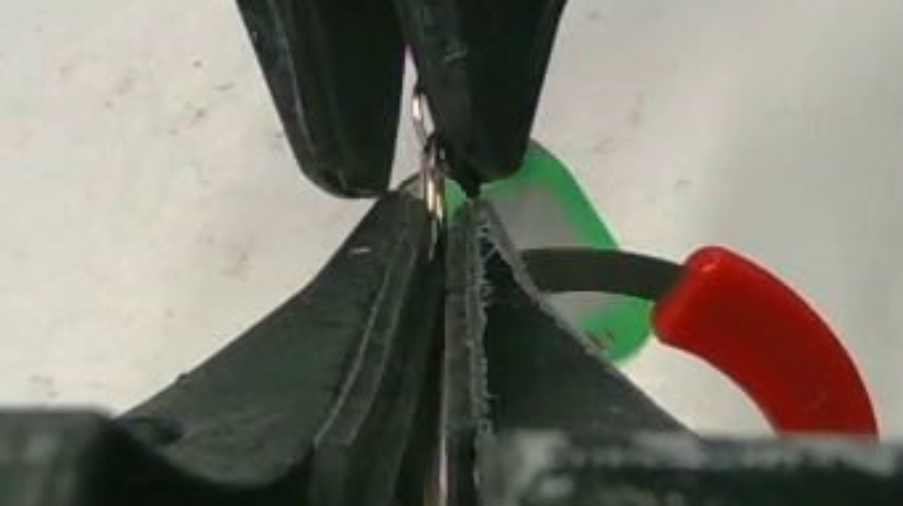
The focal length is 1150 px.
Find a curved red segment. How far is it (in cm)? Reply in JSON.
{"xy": [732, 313], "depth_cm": 16.4}
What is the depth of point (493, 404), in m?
0.080
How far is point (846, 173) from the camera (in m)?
0.414
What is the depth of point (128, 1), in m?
0.615
